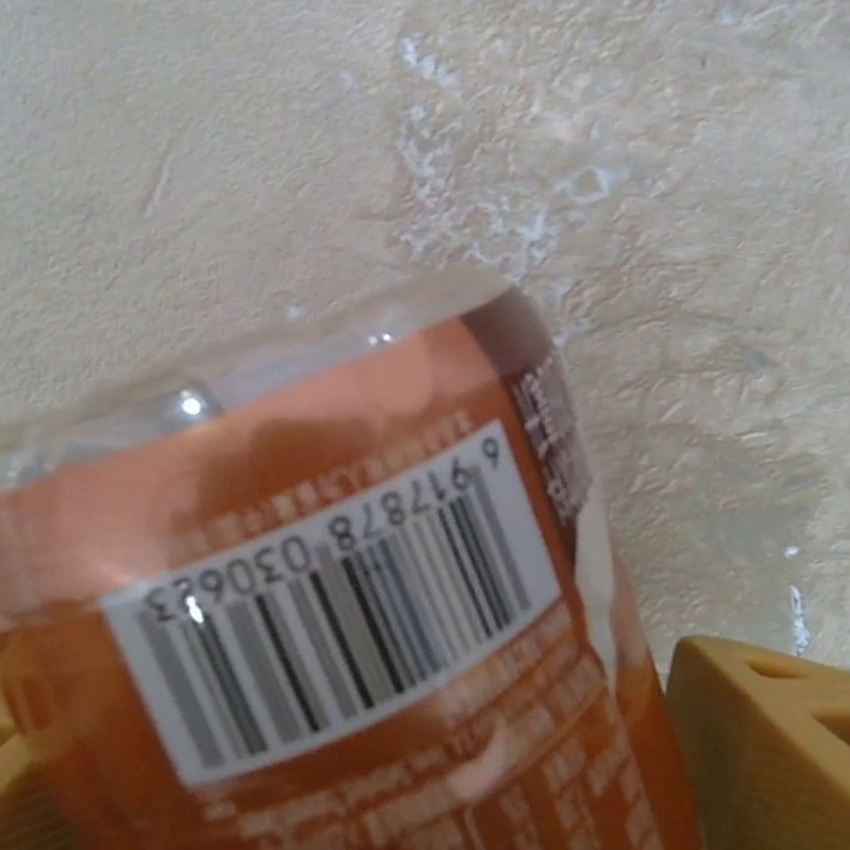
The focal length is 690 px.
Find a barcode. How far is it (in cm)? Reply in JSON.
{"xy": [275, 647], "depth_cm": 5.4}
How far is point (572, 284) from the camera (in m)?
0.11
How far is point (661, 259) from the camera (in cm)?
11.4
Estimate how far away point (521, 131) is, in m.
0.11
